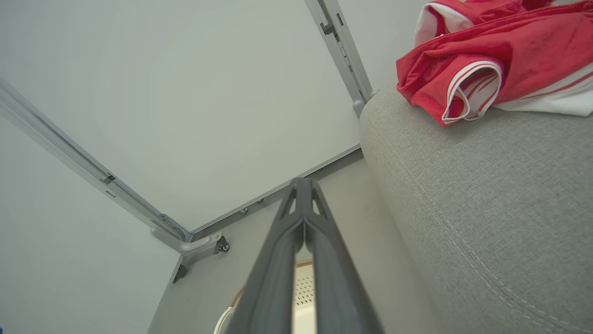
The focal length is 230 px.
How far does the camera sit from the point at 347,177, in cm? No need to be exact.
The depth is 89 centimetres.
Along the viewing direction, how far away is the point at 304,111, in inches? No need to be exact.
I'd estimate 32 inches.
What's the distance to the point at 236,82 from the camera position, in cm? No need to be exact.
About 75 centimetres from the camera.
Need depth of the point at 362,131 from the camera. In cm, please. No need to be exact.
Approximately 51 centimetres.
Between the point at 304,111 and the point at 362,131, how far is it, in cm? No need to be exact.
It's about 34 centimetres.
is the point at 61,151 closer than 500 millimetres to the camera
No.
